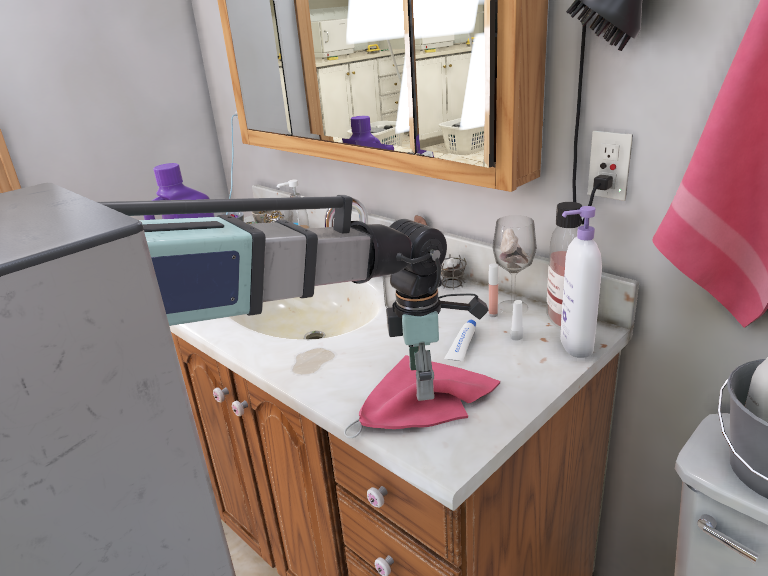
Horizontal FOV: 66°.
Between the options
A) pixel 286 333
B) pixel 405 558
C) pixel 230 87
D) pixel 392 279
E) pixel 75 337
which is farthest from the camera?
pixel 230 87

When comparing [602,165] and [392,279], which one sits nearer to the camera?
[392,279]

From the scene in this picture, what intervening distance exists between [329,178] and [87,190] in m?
0.708

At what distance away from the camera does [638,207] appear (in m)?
1.046

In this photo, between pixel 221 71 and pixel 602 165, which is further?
pixel 221 71

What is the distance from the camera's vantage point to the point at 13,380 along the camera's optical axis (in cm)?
29.4

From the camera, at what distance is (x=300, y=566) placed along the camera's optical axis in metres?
1.370

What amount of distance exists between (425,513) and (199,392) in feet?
2.377

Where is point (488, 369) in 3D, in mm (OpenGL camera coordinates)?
(183, -143, -1037)

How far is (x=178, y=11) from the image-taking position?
69.05 inches

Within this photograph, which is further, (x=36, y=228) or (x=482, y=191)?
(x=482, y=191)

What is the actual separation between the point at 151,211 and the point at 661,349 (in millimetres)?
939

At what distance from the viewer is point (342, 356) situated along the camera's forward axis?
110.9 cm

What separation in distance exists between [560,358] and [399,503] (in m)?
0.377

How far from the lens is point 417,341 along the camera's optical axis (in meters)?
0.873

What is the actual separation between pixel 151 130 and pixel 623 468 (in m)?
1.583

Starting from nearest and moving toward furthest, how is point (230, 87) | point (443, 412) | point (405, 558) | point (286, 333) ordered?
point (443, 412) < point (405, 558) < point (286, 333) < point (230, 87)

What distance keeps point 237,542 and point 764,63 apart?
1.691m

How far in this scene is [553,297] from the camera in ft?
3.717

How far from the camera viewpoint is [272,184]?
1827mm

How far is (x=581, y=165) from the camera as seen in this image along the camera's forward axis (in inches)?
43.01

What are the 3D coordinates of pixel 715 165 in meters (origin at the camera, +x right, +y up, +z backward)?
(0.491, 0.181, -0.874)

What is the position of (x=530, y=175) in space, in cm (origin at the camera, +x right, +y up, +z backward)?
(27.9, 21.4, -112.6)
